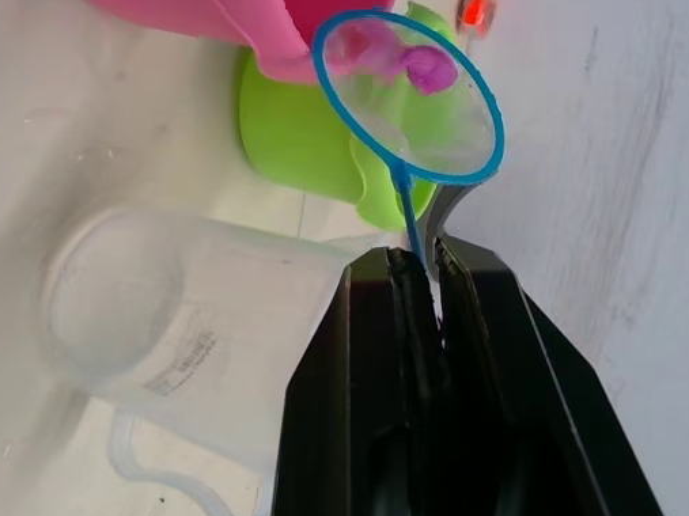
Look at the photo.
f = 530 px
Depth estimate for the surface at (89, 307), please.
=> 22.1 cm
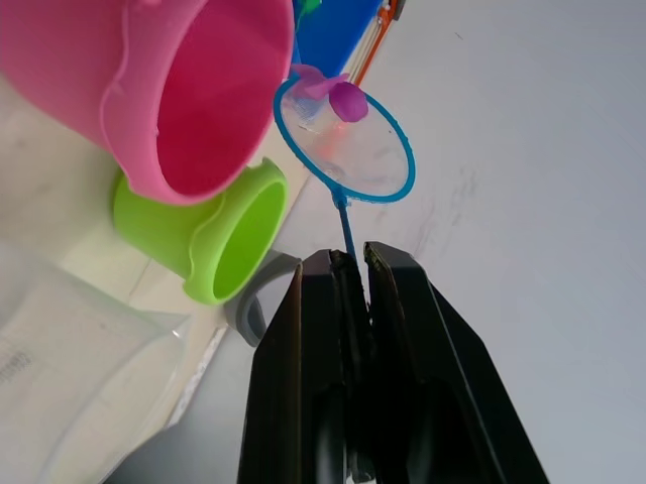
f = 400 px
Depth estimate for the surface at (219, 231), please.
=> 27.0 cm
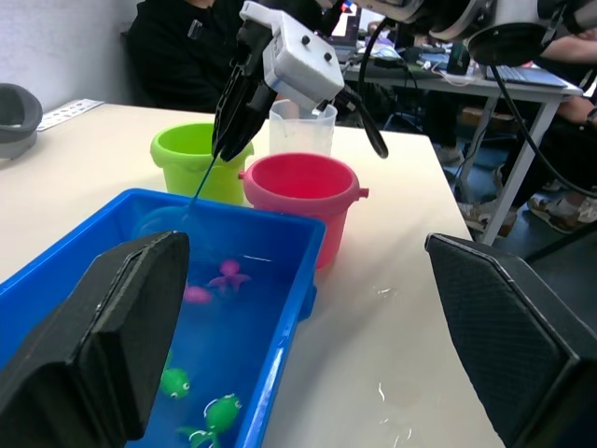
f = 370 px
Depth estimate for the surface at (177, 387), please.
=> 24.6 cm
